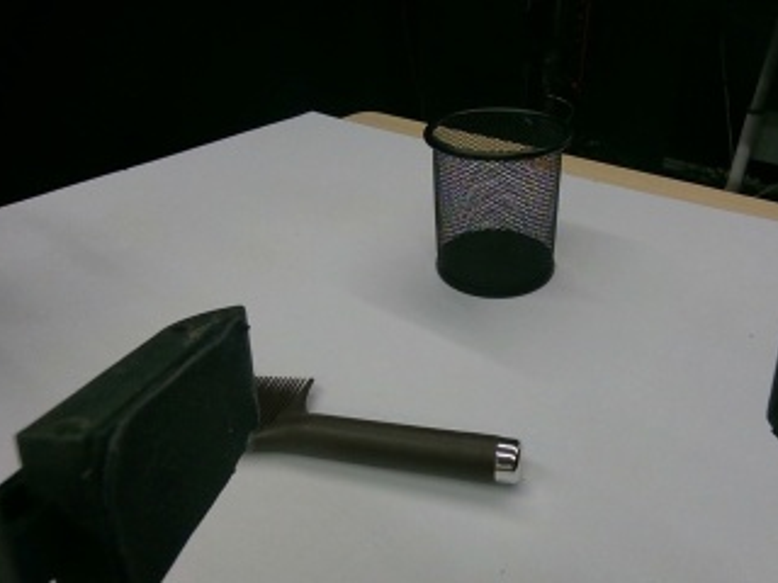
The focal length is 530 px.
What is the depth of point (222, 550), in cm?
20.7
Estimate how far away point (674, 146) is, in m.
1.84
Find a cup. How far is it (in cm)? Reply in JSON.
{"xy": [511, 176], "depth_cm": 30.0}
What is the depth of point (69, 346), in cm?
31.0
